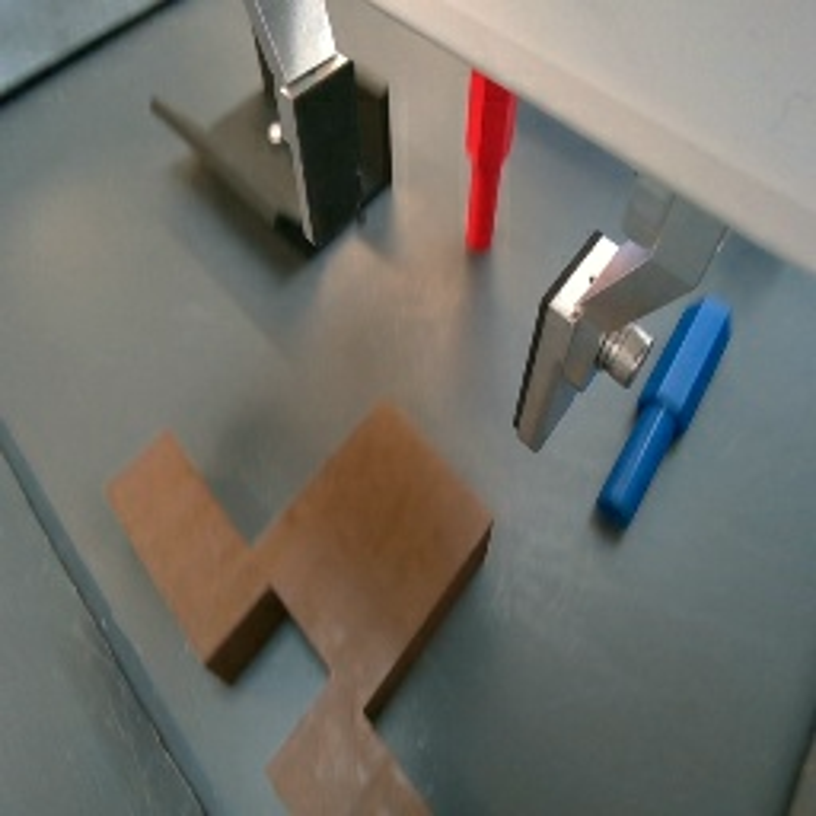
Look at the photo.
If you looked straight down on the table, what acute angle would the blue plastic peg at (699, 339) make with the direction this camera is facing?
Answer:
42°.
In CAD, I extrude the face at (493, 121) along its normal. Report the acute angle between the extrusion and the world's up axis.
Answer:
90°.
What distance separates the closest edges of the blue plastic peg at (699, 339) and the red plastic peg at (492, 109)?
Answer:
9.6 centimeters.
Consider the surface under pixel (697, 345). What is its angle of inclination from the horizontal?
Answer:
4°.
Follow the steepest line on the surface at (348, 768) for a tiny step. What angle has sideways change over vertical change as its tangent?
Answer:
88°.
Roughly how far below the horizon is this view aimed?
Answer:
57°.
